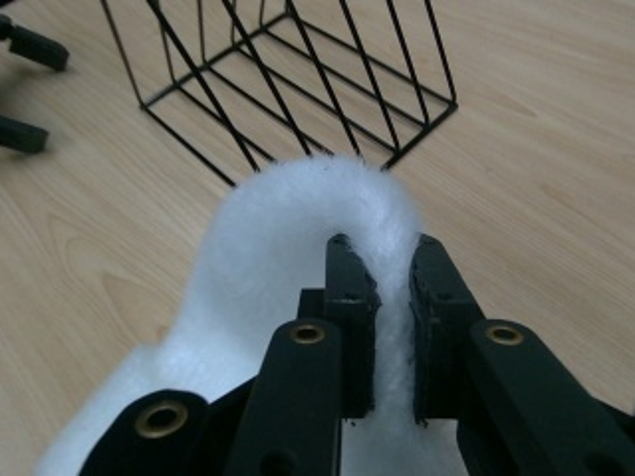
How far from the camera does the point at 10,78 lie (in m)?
0.399

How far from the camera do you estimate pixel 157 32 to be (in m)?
0.407

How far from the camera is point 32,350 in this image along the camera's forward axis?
0.856ft

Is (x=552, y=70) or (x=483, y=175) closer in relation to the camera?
(x=483, y=175)

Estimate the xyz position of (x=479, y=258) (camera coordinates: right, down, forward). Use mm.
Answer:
(97, 12, 253)

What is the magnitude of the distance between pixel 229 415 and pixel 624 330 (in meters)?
0.239

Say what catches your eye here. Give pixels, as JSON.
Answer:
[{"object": "white hat", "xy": [322, 209]}]

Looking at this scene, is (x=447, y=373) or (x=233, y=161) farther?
(x=233, y=161)

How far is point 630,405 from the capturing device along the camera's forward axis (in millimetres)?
203

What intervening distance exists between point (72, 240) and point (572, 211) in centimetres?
32.6

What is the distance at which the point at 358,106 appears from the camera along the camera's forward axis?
0.328 m

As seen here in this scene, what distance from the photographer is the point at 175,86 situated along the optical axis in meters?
0.361

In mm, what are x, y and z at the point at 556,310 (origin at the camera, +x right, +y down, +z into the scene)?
(133, 40, 231)

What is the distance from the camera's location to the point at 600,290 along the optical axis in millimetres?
233

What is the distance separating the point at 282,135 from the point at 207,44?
137mm

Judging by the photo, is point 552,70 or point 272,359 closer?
point 272,359

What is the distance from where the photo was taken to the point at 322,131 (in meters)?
0.319

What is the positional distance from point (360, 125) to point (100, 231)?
7.63 inches
